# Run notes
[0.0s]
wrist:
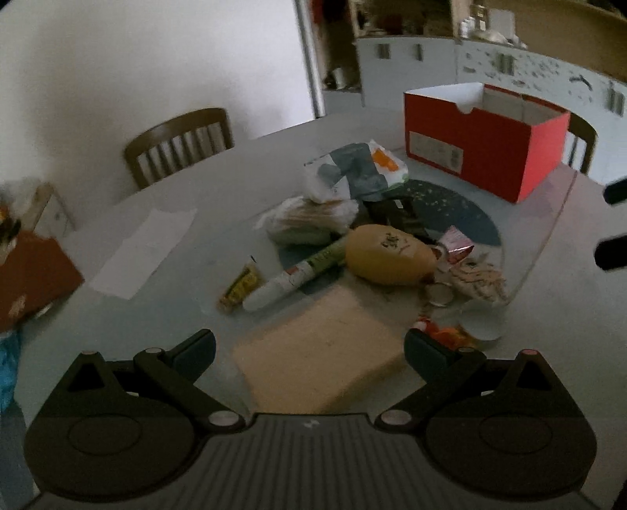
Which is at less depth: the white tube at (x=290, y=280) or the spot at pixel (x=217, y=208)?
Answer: The white tube at (x=290, y=280)
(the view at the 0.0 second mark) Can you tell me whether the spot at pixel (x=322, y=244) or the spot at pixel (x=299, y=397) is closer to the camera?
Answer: The spot at pixel (x=299, y=397)
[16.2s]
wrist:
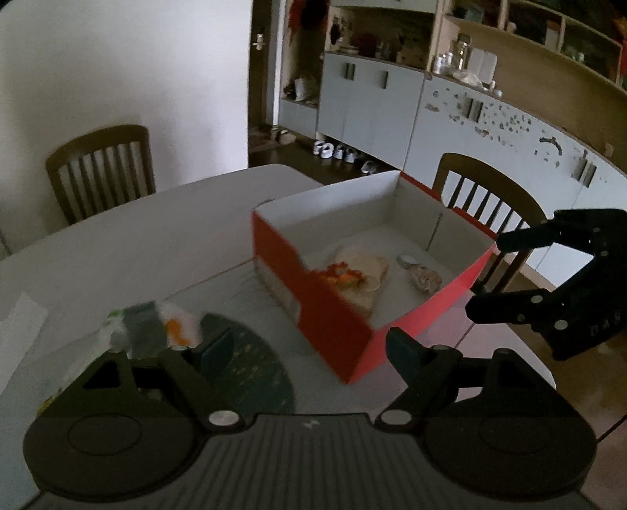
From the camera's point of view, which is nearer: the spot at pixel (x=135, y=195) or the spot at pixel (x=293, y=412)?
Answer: The spot at pixel (x=293, y=412)
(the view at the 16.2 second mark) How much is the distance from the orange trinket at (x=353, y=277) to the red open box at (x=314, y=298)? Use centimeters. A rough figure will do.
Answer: ~9 cm
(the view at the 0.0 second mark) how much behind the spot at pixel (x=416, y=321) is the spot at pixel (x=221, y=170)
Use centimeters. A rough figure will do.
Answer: ~29 cm
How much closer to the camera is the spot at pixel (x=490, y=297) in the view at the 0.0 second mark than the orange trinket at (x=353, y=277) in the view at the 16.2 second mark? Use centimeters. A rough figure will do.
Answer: 19 cm
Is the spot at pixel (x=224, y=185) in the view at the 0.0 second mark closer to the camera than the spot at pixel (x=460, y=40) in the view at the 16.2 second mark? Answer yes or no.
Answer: Yes
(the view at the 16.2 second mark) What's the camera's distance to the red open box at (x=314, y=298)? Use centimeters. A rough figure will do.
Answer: ~30 cm
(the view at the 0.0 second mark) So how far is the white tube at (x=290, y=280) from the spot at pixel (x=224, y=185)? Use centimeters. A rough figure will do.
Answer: ~27 cm
